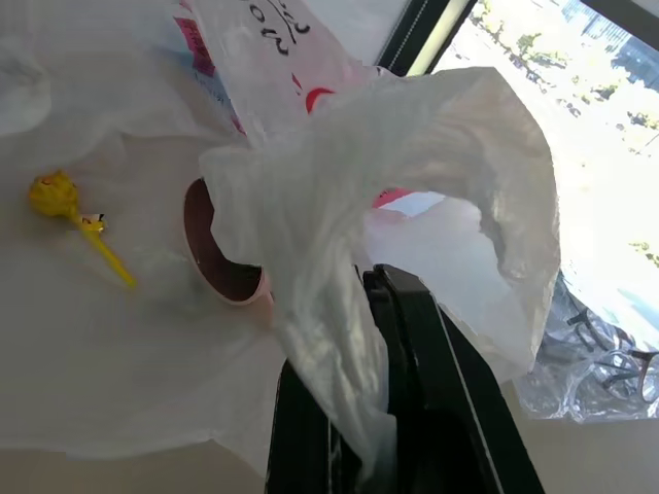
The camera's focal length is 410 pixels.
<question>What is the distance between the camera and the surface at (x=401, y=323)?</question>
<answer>69mm</answer>
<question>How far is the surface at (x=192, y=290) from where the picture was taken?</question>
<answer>262mm</answer>
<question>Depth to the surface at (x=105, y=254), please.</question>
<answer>251mm</answer>
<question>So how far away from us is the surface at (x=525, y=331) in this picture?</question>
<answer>117mm</answer>
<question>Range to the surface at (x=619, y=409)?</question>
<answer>351mm</answer>
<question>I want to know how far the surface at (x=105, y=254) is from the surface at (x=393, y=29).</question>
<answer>665mm</answer>
